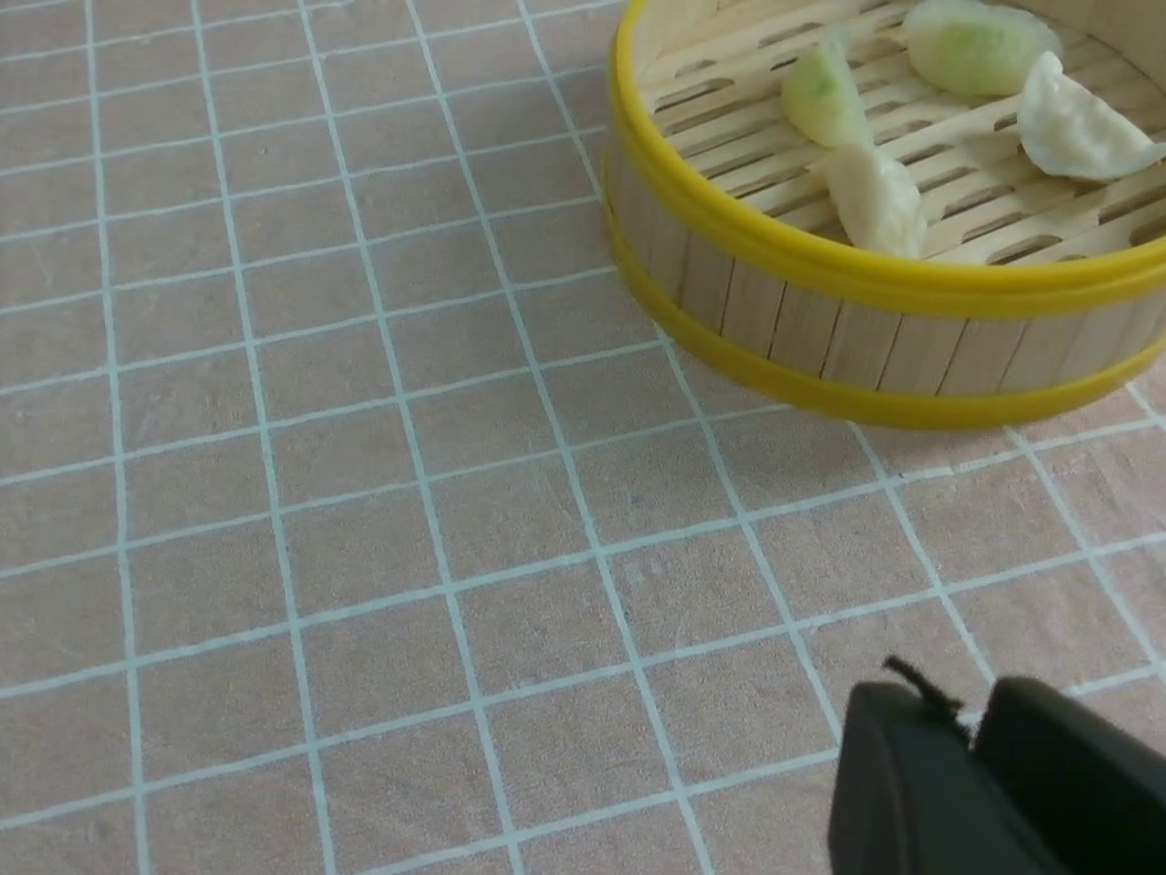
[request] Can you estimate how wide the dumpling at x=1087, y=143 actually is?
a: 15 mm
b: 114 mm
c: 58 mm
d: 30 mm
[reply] d
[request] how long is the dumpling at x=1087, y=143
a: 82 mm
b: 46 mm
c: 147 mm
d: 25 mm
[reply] b
